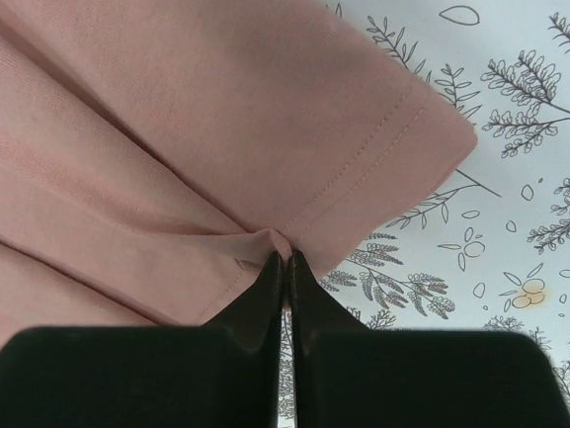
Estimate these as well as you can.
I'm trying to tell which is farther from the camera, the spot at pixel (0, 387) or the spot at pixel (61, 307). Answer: spot at pixel (61, 307)
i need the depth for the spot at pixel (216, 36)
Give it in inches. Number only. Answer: 4.3
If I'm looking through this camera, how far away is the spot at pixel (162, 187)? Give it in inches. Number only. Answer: 5.4
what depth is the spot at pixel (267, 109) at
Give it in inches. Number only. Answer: 4.8
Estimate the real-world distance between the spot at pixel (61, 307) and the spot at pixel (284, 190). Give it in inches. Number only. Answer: 4.5
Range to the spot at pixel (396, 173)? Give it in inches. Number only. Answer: 5.1
